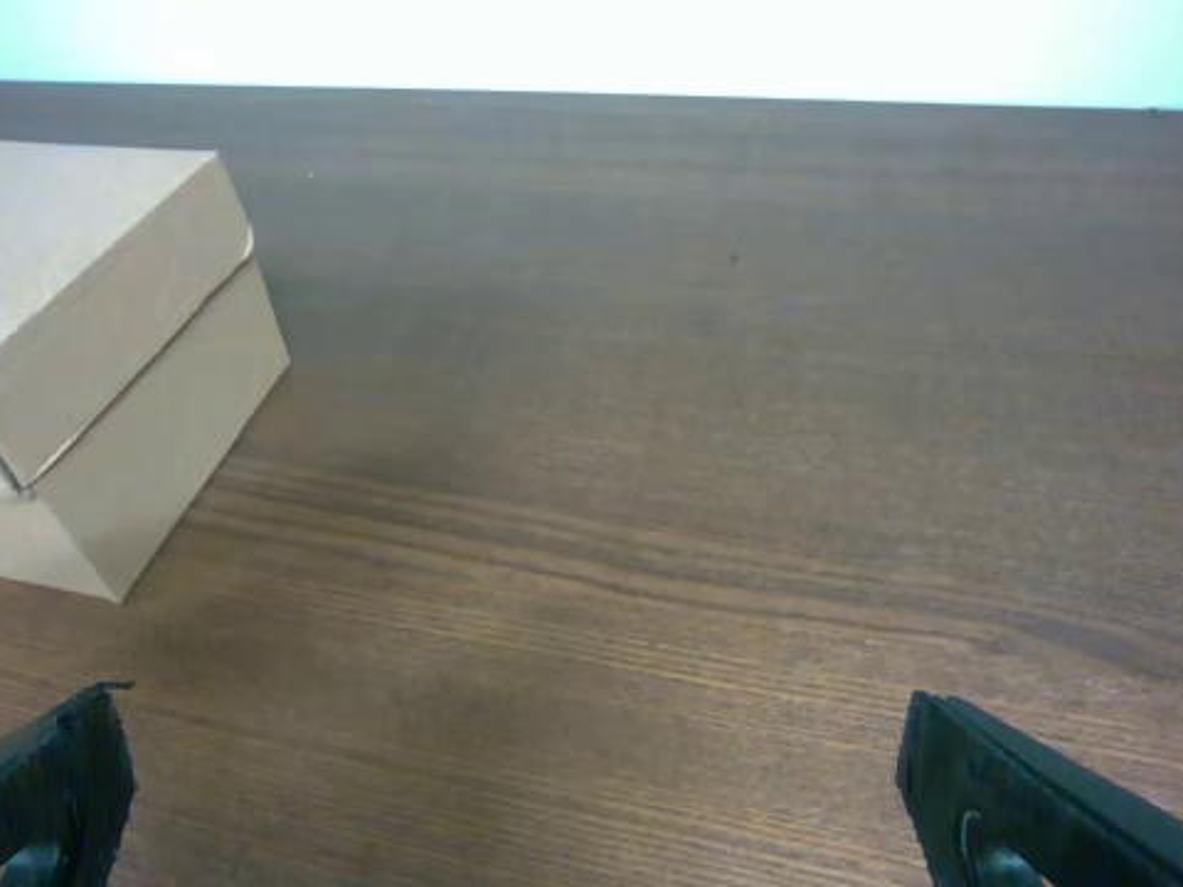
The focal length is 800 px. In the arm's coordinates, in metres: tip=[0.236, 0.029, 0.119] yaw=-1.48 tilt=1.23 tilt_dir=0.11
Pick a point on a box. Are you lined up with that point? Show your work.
Box: at (18, 358)
Spot straight below the gripper: below the image
Error right in the image ≈ -0.142 m
Error up in the image ≈ 0.129 m
Image right, in the arm's axes = (cos(yaw), sin(yaw)) = (cos(-1.48), sin(-1.48)) = (0.091, -0.996)
Image up, in the arm's axes = (-sin(yaw), cos(yaw)) = (0.996, 0.091)
Move = error right × image right + error up × image up = -0.142 × (0.091, -0.996) + 0.129 × (0.996, 0.091) = (0.116, 0.153) m
Target = tip + move = (0.236, 0.029) + (0.116, 0.153) = (0.352, 0.182) m
Distance to move = √(0.116² + 0.153²) = 0.192 m
Lined up (within 0.02 m)? 0.192 ≥ 0.02, so no
